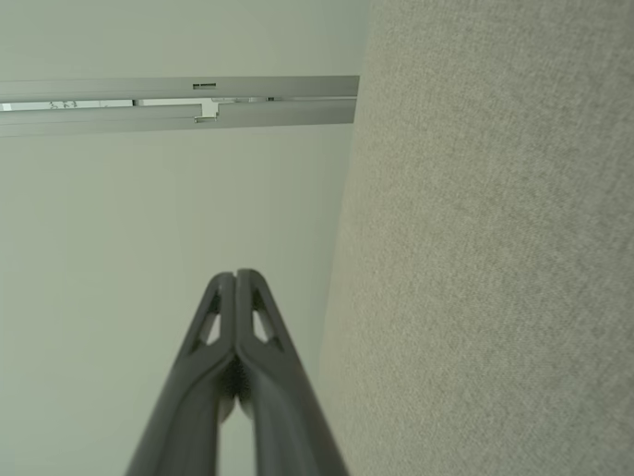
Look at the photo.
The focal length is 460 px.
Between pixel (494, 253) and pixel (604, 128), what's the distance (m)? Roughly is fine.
about 0.07 meters
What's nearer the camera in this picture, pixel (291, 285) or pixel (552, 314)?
pixel (552, 314)
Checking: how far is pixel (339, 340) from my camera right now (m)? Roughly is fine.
about 0.44 meters
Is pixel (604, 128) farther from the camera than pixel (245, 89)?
no
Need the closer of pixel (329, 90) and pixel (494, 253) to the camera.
pixel (494, 253)
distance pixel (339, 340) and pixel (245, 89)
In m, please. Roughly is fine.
about 0.38 meters
